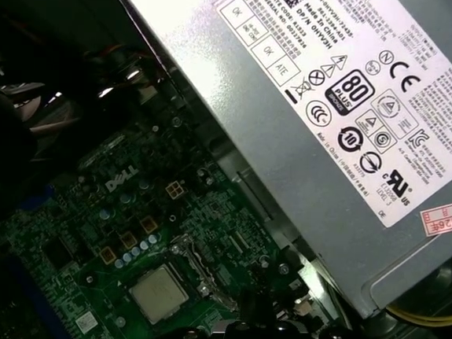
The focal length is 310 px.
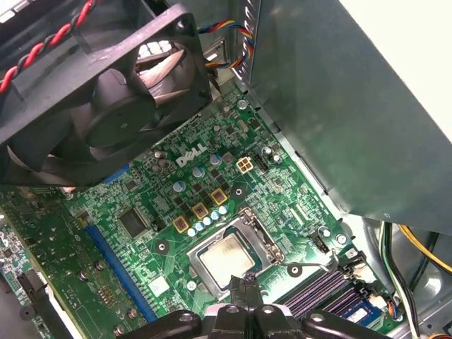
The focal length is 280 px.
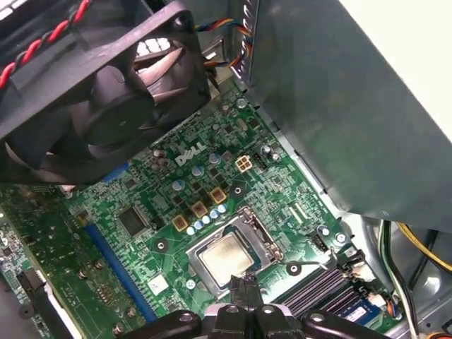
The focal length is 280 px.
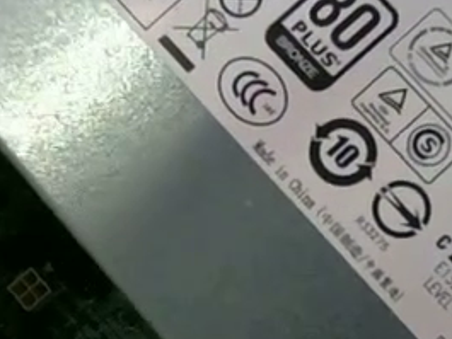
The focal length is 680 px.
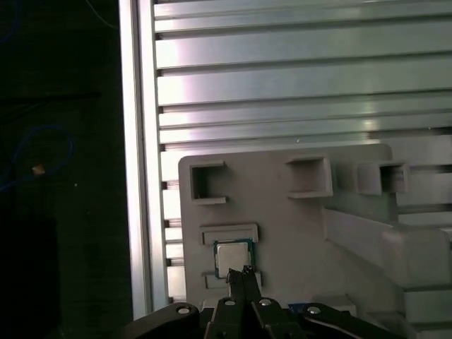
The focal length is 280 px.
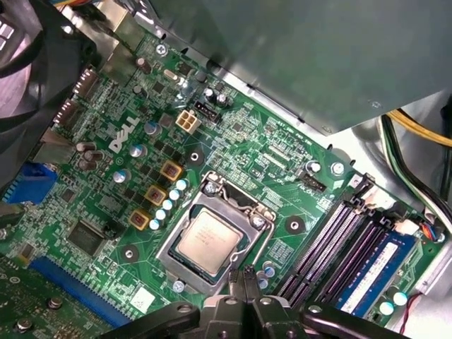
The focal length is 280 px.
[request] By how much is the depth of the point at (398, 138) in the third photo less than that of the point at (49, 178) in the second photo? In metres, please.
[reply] 0.031 m
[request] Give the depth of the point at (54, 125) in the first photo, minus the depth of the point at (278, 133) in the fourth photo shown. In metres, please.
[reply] 0.092 m
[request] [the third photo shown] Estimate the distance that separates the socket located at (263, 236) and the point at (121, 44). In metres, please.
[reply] around 0.172 m
